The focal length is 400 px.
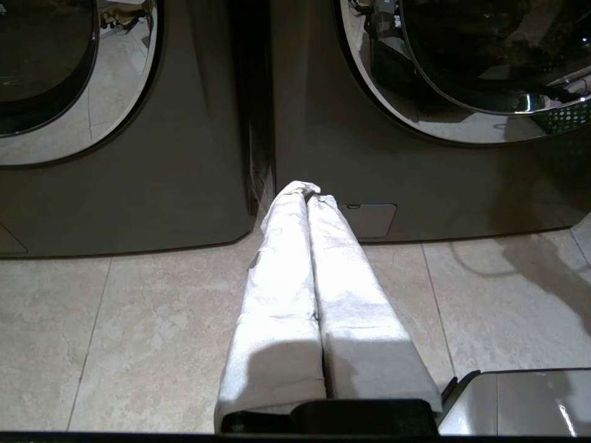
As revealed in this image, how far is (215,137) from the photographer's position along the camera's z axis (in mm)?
623

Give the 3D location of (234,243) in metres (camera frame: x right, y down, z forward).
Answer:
(-0.134, 0.049, 0.870)

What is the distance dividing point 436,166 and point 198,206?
0.428 metres

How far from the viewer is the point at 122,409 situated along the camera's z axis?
66.0cm

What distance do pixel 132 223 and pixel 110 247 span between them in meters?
0.103

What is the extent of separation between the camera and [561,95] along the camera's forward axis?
57.6 cm

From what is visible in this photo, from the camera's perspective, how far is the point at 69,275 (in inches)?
32.01

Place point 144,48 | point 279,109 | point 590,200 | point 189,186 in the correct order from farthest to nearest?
point 590,200, point 189,186, point 279,109, point 144,48

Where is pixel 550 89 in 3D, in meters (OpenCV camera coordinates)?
(0.354, -0.184, 0.572)

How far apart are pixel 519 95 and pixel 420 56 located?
17.5 cm

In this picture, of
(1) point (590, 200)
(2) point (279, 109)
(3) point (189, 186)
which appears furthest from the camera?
(1) point (590, 200)

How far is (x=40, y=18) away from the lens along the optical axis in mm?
432

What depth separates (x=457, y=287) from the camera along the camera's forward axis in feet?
2.668

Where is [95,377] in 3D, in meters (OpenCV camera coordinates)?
(-0.363, 0.284, 0.690)

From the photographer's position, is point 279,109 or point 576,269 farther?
point 576,269

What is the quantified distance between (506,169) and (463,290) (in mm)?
253

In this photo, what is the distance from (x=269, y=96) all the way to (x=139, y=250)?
44.6 cm

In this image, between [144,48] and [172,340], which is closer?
[144,48]

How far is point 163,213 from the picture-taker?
742 mm

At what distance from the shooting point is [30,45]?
454 millimetres

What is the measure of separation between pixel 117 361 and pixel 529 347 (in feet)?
2.491

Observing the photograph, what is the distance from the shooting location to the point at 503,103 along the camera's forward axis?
1.890ft

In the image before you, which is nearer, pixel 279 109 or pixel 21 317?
pixel 279 109
